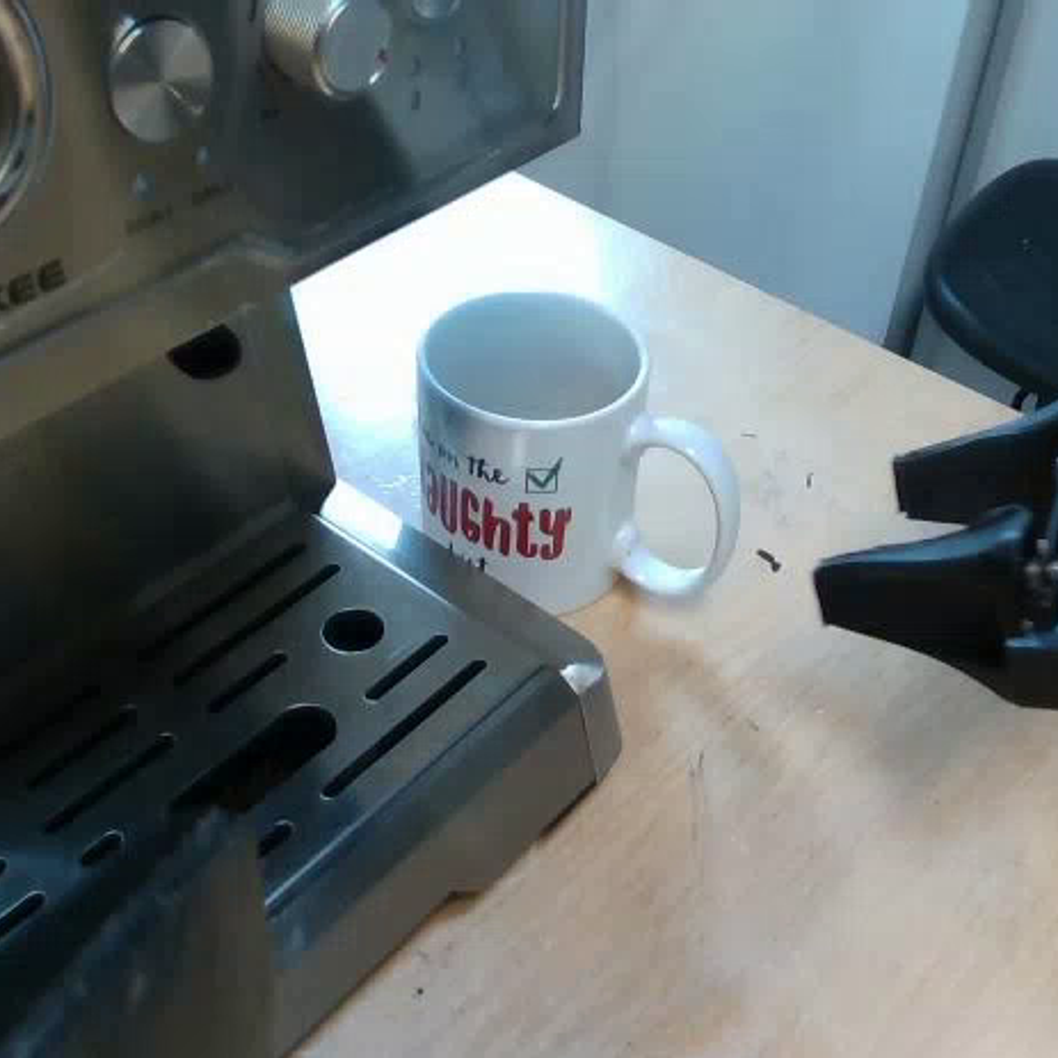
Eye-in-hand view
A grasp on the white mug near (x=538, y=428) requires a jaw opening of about 10.3 cm.
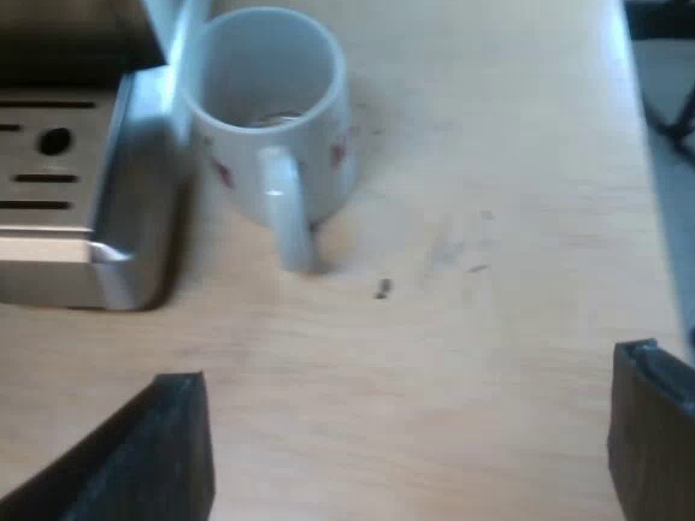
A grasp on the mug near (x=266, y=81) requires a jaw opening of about 7.5 cm.
